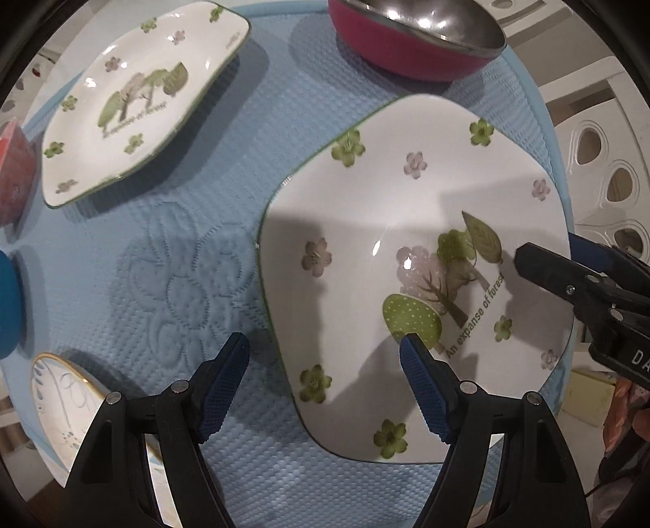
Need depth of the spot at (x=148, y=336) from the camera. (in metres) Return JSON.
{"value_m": 0.106}
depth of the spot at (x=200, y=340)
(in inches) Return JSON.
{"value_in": 4.3}
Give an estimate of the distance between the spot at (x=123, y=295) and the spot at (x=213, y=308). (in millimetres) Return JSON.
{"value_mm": 59}
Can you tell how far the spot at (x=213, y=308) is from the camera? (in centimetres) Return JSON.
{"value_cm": 11.0}
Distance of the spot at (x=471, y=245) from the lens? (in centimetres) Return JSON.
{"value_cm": 12.0}
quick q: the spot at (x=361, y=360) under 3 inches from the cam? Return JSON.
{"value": false}
